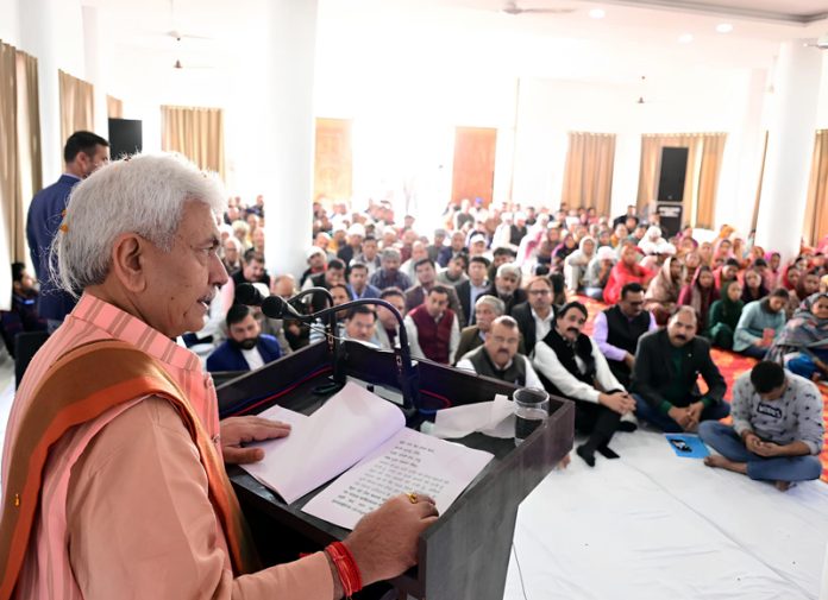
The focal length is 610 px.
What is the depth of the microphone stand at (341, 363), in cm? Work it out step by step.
Edges: (278, 316), (402, 317)
True size ≈ 23.8 cm
Apparent size = √((402 - 278)² + (317 - 316)²) = 124 px
Distance = focal length · true size / apparent size = 610 · 23.8 / 124 = 117.1 cm
